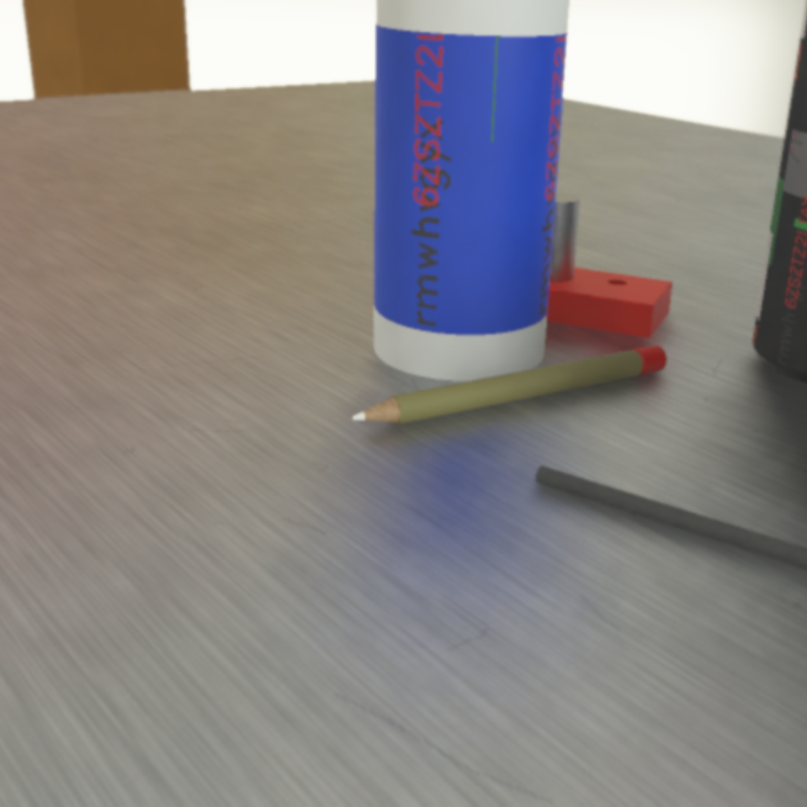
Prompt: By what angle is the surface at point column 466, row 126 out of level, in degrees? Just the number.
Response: 90

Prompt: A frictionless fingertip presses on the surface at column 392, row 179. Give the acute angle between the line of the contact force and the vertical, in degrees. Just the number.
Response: 90

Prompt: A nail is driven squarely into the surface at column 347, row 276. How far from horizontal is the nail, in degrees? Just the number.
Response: 90

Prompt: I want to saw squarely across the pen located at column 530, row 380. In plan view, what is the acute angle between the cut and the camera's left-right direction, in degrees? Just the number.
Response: 62

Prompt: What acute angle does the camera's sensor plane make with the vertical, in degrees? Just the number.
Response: 24

